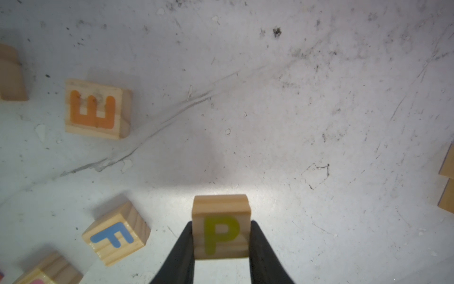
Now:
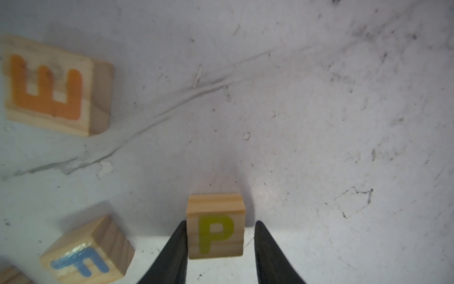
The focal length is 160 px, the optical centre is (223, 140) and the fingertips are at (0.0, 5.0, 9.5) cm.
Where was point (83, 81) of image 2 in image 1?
[115, 102]
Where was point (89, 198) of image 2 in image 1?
[115, 189]
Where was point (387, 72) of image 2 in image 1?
[321, 78]
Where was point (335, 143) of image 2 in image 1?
[294, 131]
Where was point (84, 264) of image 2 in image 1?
[115, 236]
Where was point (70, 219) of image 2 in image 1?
[101, 207]
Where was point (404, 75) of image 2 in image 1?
[334, 79]
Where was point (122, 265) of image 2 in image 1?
[143, 237]
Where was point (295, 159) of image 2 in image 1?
[265, 145]
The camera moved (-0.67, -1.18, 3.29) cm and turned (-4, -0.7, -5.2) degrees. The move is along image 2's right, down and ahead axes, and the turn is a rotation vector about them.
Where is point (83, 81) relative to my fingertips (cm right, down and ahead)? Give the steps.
In image 1: (115, 102)
Lens distortion: small
Without the rotation = (115, 102) rotated by (4, 0.7, 5.2) degrees = (120, 81)
Disparity in x = 120 − 83 = 37 px
Pixels from centre = 120 − 223 = -103 px
Depth = (focal length × move right − pixels from centre × move ahead) ÷ disparity = (160 × (-0.67) − (-103) × 3.29) ÷ 37 = (-107.2 − (-338.87)) ÷ 37 = 231.67 ÷ 37 = 6.3 cm
Right of the camera = (x − centre x) × depth ÷ focal length = (83 − 223) × 6.3 ÷ 160 = -5.5 cm
Down from the camera = (y − centre y) × depth ÷ focal length = (81 − 140) × 6.3 ÷ 160 = -2.3 cm
From the fingertips = (right, down, depth) − fingertips = (-5.5, -2.3, 6.3) − (0.0, 5.0, 9.5) = (-5.5, -7.3, -3.2) cm
Between the fingers? no
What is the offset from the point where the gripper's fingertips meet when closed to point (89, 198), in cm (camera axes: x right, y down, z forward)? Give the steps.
In image 1: (115, 189)
Lens distortion: small
Without the rotation = (115, 189) rotated by (4, 0.7, 5.2) degrees = (116, 167)
Disparity in y = 167 − 198 = -31 px
Pixels from centre = 167 − 140 = 27 px
Depth = (focal length × move down − pixels from centre × move ahead) ÷ disparity = (160 × (-1.18) − 27 × 3.29) ÷ (-31) = (-188.8 − 88.83) ÷ (-31) = -277.63 ÷ (-31) = 9.0 cm
Right of the camera ≈ -7.5 cm
Down from the camera ≈ 3.1 cm
From the fingertips = (right, down, depth) − fingertips = (-7.5, 3.1, 9.0) − (0.0, 5.0, 9.5) = (-7.5, -1.9, -0.5) cm
Between the fingers? no
